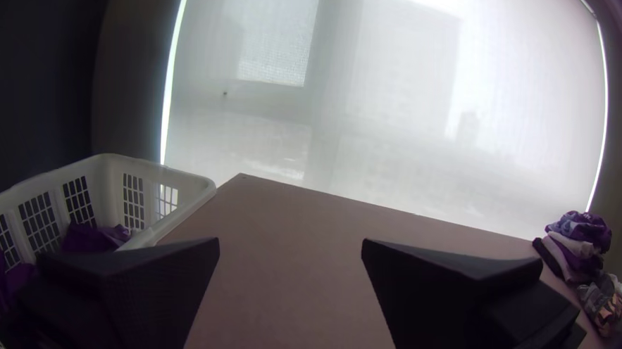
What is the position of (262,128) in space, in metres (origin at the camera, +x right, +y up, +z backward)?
(-0.135, 0.131, -0.666)

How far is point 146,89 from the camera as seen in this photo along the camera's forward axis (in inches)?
25.01

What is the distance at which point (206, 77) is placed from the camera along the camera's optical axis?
2.125 ft

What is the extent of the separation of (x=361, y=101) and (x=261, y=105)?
0.271 m

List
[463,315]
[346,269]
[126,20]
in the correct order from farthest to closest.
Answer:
[126,20]
[346,269]
[463,315]

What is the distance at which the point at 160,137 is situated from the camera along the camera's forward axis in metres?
0.746

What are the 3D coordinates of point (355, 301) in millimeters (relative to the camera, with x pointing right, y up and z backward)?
(52, -142, -244)

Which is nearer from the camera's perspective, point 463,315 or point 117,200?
point 463,315

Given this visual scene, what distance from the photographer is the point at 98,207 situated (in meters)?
0.468

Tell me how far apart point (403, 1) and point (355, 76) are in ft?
0.928

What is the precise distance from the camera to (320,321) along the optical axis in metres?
0.209

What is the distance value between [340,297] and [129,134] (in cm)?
78.5

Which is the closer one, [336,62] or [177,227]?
[177,227]

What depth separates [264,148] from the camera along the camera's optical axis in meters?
0.681

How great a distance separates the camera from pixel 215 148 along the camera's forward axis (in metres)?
0.702

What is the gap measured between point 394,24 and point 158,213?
30.41 inches

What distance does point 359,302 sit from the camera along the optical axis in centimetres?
24.4

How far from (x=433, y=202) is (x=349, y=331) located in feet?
1.824

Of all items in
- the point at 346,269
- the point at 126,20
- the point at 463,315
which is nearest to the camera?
the point at 463,315

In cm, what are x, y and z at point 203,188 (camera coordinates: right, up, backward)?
(-20.6, -2.5, -43.4)

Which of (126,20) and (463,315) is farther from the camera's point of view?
(126,20)

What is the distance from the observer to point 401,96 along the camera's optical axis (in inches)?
23.36

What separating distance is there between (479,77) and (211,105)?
803 millimetres
